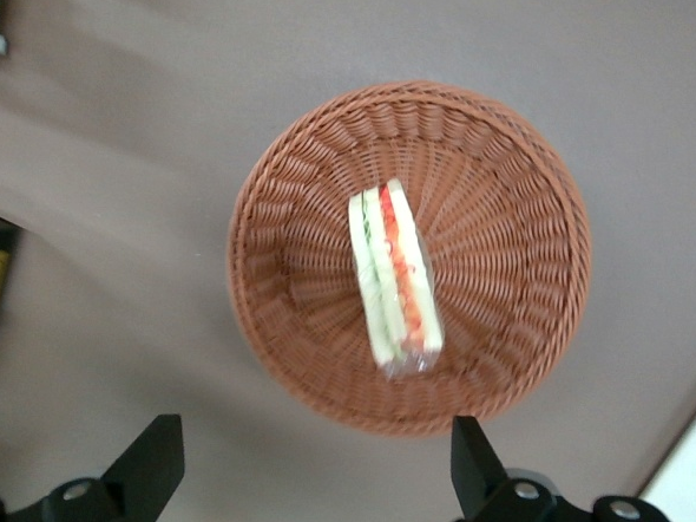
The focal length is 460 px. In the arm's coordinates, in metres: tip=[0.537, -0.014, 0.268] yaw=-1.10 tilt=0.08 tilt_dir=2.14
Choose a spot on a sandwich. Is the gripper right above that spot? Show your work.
Sandwich: at (394, 278)
Where the gripper would land: (364, 280)
Offset right in the picture ≈ 0.027 m
Offset up in the picture ≈ 0.021 m
Picture right, in the arm's axes = (cos(yaw), sin(yaw)) = (cos(-1.10), sin(-1.10)) = (0.454, -0.891)
Picture up, in the arm's axes = (-sin(yaw), cos(yaw)) = (0.891, 0.454)
Move = offset right × picture right + offset up × picture up = 0.027 × (0.454, -0.891) + 0.021 × (0.891, 0.454) = (0.031, -0.015) m
Goal = tip + move = (0.537, -0.014) + (0.031, -0.015) = (0.568, -0.029) m
Length of the move = √(0.031² + (-0.015)²) = 0.034 m
Lined up (within 0.02 m)? 0.034 ≥ 0.02, so no
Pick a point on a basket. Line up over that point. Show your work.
Basket: at (506, 197)
Where the gripper would land: (364, 280)
Offset right in the picture ≈ 0.124 m
Offset up in the picture ≈ 0.076 m
Picture right, in the arm's axes = (cos(yaw), sin(yaw)) = (cos(-1.10), sin(-1.10)) = (0.454, -0.891)
Picture up, in the arm's axes = (-sin(yaw), cos(yaw)) = (0.891, 0.454)
Move = offset right × picture right + offset up × picture up = 0.124 × (0.454, -0.891) + 0.076 × (0.891, 0.454) = (0.124, -0.076) m
Goal = tip + move = (0.537, -0.014) + (0.124, -0.076) = (0.661, -0.090) m
Length of the move = √(0.124² + (-0.076)²) = 0.145 m
Lined up before moving (within 0.02 m)? 0.145 ≥ 0.02, so no
